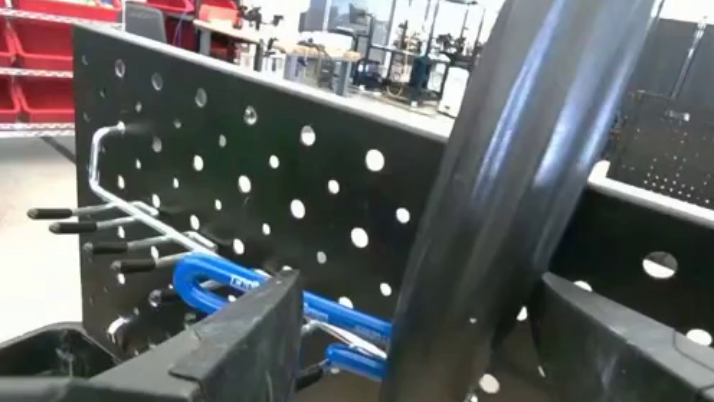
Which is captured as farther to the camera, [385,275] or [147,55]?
[147,55]

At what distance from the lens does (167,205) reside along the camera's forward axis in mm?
196

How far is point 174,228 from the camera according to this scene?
0.197 meters

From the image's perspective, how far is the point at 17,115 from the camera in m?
2.822

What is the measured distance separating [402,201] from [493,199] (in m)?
0.050

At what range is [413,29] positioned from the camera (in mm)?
4715

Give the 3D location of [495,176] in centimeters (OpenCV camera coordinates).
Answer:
(2.6, -0.5, 8.7)

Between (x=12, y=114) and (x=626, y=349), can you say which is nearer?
(x=626, y=349)

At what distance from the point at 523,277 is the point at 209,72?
0.431 ft

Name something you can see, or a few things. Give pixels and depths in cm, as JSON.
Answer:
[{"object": "dark handle", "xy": [513, 190], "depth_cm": 8.7}]

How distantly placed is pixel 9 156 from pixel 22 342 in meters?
3.373

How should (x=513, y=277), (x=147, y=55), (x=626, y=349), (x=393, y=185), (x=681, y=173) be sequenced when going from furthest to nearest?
(x=681, y=173), (x=147, y=55), (x=393, y=185), (x=513, y=277), (x=626, y=349)

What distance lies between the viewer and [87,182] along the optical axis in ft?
0.726

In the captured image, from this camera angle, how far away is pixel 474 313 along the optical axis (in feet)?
0.313

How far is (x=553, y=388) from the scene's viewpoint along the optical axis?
9.1cm

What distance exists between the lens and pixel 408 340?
103 mm

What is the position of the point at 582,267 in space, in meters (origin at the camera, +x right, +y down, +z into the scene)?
(0.056, 0.016, 0.113)

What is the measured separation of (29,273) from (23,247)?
0.227m
